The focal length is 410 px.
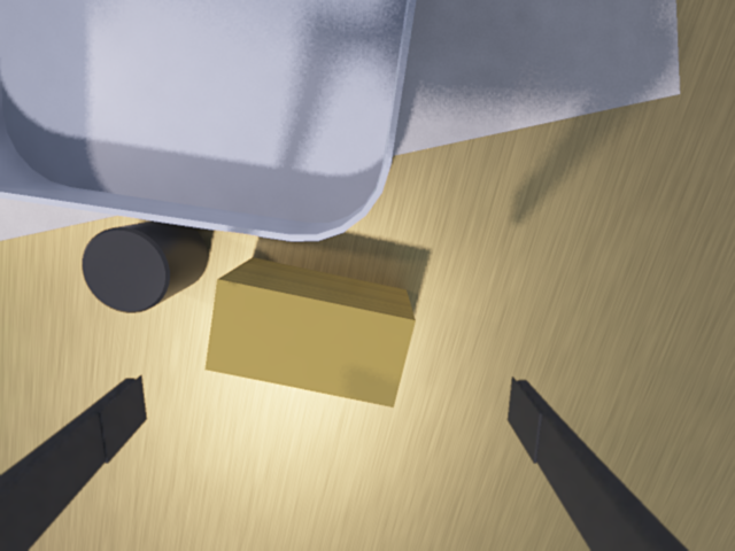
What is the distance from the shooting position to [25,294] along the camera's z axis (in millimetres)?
227

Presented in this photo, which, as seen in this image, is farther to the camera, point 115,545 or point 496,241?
point 115,545

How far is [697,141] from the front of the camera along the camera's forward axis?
20.5 cm

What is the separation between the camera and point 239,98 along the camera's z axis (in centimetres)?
20.0

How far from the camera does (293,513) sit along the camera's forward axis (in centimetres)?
25.7

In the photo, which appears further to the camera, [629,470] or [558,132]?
[629,470]

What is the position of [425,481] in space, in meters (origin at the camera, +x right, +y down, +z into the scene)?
(0.035, 0.125, 0.251)

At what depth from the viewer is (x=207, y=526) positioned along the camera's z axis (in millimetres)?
260

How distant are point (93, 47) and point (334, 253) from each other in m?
0.150

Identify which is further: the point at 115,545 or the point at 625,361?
the point at 115,545

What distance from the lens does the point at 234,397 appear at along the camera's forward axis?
0.240 meters

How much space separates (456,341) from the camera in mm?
230

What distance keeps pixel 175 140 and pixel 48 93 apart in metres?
0.063

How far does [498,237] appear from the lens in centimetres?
21.7

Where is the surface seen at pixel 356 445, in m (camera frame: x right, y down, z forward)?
(-0.006, 0.101, 0.246)

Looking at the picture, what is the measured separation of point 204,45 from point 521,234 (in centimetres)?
18.2

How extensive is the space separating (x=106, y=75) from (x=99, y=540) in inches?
10.87

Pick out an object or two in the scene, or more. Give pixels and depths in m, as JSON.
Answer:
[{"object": "cylinder", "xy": [142, 264], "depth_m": 0.177}, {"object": "block", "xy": [310, 331], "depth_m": 0.176}]
